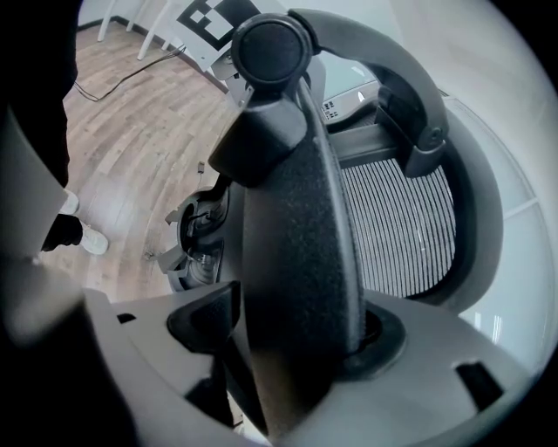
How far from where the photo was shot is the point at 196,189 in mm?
906
